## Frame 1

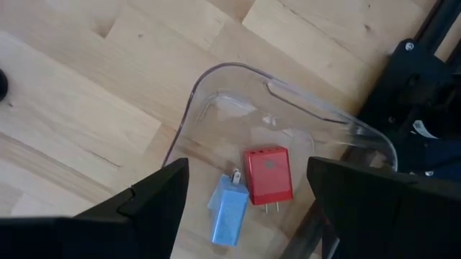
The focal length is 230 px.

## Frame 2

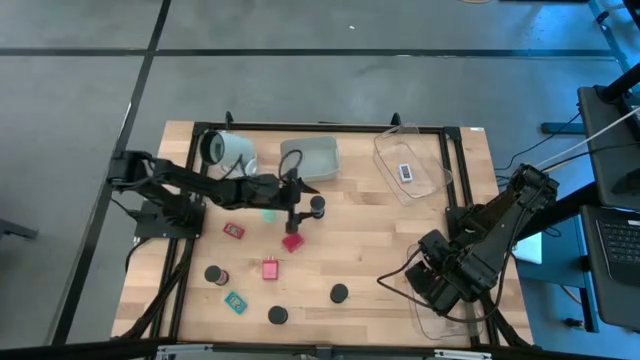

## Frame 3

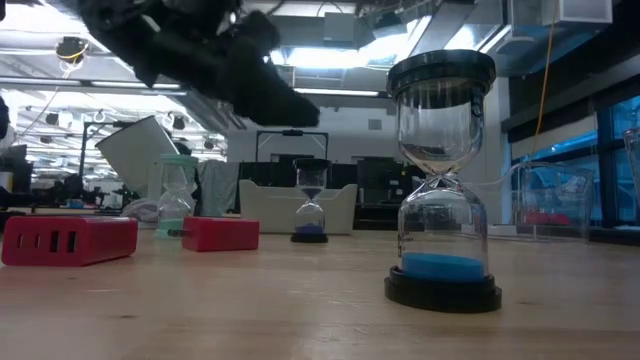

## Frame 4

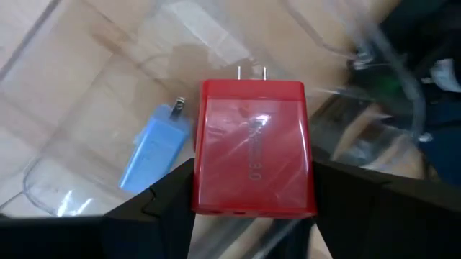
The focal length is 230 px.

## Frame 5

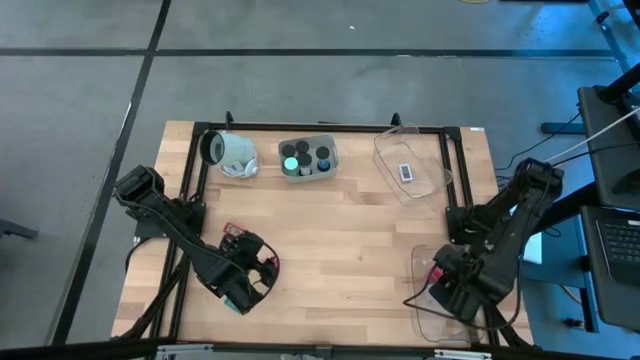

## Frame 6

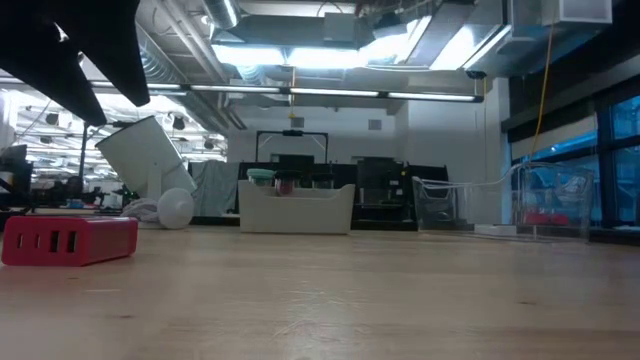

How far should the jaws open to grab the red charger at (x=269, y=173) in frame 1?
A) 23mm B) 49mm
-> B)
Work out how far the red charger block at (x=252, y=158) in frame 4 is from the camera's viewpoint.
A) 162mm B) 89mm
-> B)
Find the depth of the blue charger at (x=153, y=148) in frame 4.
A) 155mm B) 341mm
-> A)
